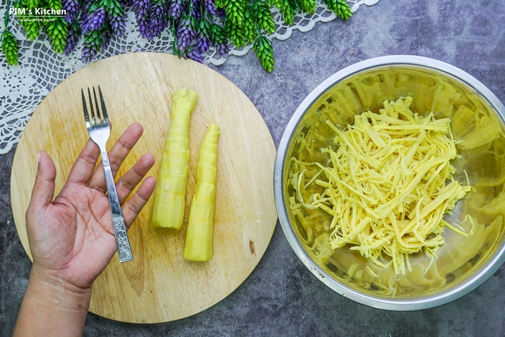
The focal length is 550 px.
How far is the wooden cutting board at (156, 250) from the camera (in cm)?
61.1
